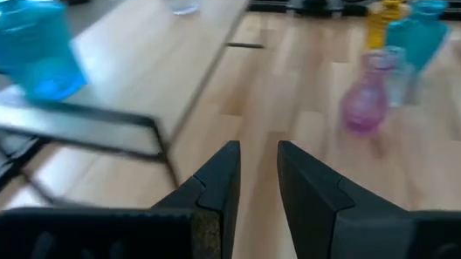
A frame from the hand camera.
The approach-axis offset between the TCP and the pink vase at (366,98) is two hundred forty-nine millimetres.
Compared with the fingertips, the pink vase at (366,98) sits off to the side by one hundred fifty-seven millimetres to the right.
